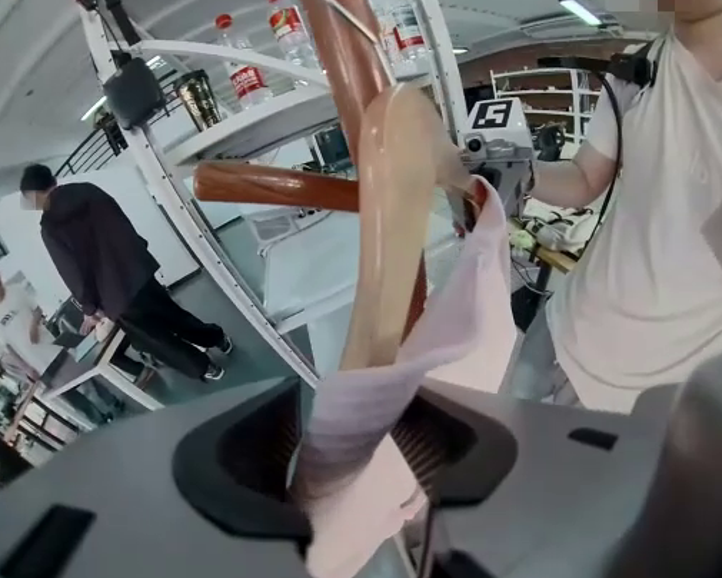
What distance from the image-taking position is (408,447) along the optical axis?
101mm

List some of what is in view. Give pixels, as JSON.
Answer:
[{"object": "garment", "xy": [463, 314]}, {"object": "hanger", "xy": [383, 228]}]

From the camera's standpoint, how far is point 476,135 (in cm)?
25.8

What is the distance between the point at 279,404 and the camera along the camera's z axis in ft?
0.286

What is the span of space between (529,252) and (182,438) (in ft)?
4.001

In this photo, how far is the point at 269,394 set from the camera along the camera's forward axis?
86 millimetres

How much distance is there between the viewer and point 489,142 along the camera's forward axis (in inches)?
10.17

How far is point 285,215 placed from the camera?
911 millimetres

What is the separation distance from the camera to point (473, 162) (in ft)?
0.919

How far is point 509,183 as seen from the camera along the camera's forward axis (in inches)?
9.45

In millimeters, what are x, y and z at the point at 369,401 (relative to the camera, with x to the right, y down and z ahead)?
(4, 46, 84)

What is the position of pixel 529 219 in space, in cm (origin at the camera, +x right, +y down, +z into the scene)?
(81.8, -32.4, 87.2)
